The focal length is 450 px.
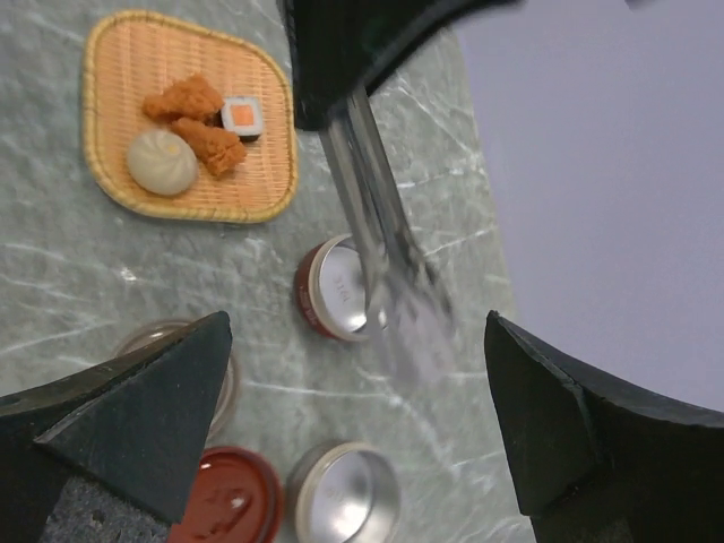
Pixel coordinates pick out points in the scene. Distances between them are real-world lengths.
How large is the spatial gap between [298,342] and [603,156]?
468 mm

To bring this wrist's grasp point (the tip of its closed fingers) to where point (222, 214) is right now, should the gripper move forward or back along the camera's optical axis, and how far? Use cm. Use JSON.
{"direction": "forward", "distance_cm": 27.8}

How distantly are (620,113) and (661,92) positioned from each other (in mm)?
49

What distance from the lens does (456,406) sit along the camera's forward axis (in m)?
0.61

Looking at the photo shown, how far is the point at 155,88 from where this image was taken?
42.5 cm

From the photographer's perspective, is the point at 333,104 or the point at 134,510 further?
the point at 333,104

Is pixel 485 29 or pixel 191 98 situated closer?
pixel 191 98

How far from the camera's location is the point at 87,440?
0.08 meters

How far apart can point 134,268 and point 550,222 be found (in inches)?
21.78

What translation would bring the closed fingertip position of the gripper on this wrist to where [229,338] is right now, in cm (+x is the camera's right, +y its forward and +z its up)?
(-4.3, 0.1, -0.5)

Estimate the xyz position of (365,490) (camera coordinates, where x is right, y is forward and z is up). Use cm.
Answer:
(-0.5, 49.3, -24.7)

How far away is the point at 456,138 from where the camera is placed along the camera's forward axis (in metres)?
0.69

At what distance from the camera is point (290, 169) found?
0.48 meters

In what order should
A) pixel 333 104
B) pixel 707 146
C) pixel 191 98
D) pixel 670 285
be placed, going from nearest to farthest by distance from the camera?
1. pixel 333 104
2. pixel 191 98
3. pixel 707 146
4. pixel 670 285

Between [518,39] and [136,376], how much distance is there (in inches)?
29.07

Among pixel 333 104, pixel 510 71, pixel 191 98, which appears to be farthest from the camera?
pixel 510 71

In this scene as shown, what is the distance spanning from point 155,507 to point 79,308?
13.15 inches

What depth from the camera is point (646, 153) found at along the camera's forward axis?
55.3 cm

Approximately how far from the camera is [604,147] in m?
0.59

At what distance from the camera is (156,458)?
0.326 feet

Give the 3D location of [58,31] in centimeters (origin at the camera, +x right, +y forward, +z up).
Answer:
(-27.7, 39.1, 21.1)

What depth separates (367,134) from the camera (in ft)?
0.73

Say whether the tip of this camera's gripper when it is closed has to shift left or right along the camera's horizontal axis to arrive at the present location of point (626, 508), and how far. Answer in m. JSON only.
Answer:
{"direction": "right", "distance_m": 0.044}

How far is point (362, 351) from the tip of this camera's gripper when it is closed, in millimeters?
389

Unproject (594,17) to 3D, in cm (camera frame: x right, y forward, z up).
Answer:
(29.7, 58.3, 33.4)

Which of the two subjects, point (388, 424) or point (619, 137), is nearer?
point (388, 424)
